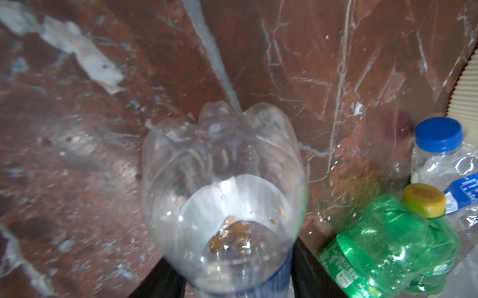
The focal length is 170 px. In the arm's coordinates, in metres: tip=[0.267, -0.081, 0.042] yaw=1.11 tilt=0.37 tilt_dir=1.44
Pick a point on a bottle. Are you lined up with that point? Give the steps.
Bottle: at (437, 174)
Going straight down, the gripper lands at: (219, 204)
Offset right in the image ~ 0.234 m
Offset up in the image ~ -0.006 m, ignoring height (the point only appears above the landing spot because of the viewpoint)
Image right, in the arm's axes = (cos(yaw), sin(yaw)) = (cos(1.11), sin(1.11)) = (0.445, 0.896)
Image up, in the arm's axes = (-sin(yaw), cos(yaw)) = (-0.896, 0.445)
Move = offset right * image right + offset up * image up = 0.234 * (0.445, 0.896) + (-0.006) * (-0.896, 0.445) = (0.110, 0.207) m
New position = tip + move = (0.267, -0.081) + (0.110, 0.207) = (0.377, 0.126) m
Distance to move = sqrt(0.110**2 + 0.207**2) = 0.234 m
Lined up (within 0.02 m)? 0.234 >= 0.02, so no
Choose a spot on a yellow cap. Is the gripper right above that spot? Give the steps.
Yellow cap: at (424, 199)
Going straight down, the gripper lands at: (219, 204)
Offset right in the image ~ 0.199 m
Offset up in the image ~ -0.021 m, ignoring height (the point only appears above the landing spot because of the viewpoint)
Image right, in the arm's axes = (cos(yaw), sin(yaw)) = (cos(1.11), sin(1.11)) = (0.445, 0.896)
Image up, in the arm's axes = (-sin(yaw), cos(yaw)) = (-0.896, 0.445)
Move = offset right * image right + offset up * image up = 0.199 * (0.445, 0.896) + (-0.021) * (-0.896, 0.445) = (0.107, 0.169) m
New position = tip + move = (0.267, -0.081) + (0.107, 0.169) = (0.374, 0.088) m
Distance to move = sqrt(0.107**2 + 0.169**2) = 0.200 m
Lined up (within 0.02 m)? 0.200 >= 0.02, so no
